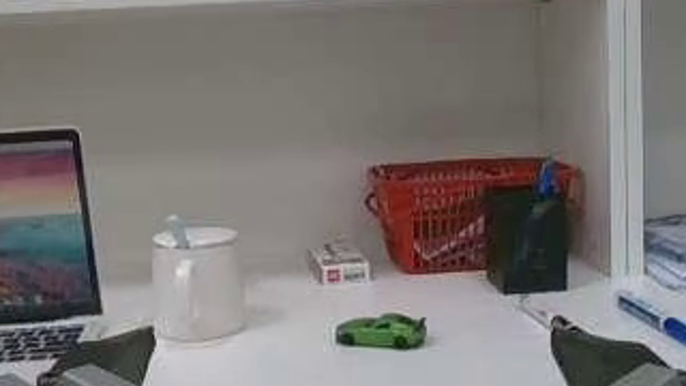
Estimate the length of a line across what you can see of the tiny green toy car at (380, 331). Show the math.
Real span ≈ 8.0 cm
Opposite edges: (337, 331), (425, 331)
Apparent span = 425 - 337 = 88 px
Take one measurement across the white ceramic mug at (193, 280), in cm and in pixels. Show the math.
Real span ≈ 8.5 cm
Opposite edges: (153, 280), (241, 280)
Apparent span = 241 - 153 = 88 px
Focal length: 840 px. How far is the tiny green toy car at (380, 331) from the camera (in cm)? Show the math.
Distance from the camera = focal length · real span / apparent span = 840 · 8.0 / 88 = 76.4 cm
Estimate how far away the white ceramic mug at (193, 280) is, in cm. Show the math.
Distance from the camera = focal length · real span / apparent span = 840 · 8.5 / 88 = 81.1 cm
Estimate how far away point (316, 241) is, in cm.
117.4
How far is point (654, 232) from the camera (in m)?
0.99
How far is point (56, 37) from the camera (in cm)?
112.5
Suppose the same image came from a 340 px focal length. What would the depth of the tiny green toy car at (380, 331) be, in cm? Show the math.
Distance from the camera = focal length · real span / apparent span = 340 · 8.0 / 88 = 30.9 cm
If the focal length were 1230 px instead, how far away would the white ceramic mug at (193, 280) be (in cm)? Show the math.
Distance from the camera = focal length · real span / apparent span = 1230 · 8.5 / 88 = 118.8 cm
